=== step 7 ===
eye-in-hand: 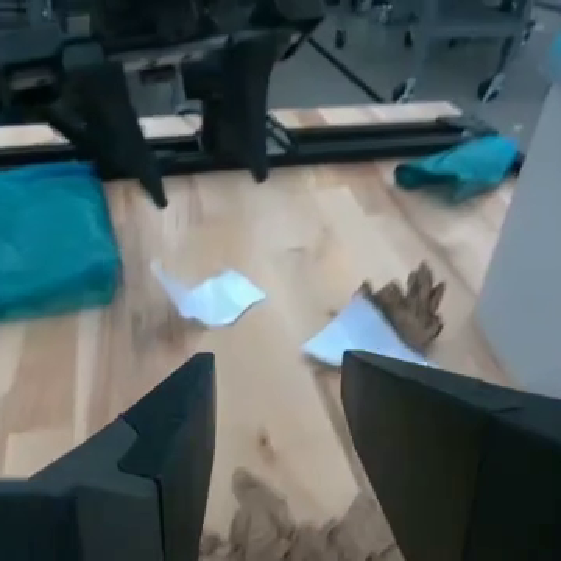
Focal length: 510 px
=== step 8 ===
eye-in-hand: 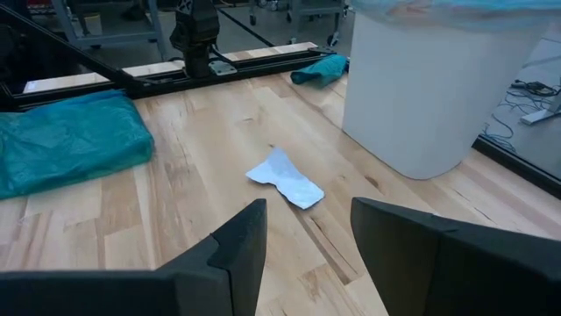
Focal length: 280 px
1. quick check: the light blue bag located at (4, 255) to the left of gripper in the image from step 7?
yes
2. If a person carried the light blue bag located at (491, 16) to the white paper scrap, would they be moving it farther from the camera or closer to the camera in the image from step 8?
farther
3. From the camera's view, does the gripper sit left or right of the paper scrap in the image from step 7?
right
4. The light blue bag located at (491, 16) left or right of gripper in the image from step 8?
right
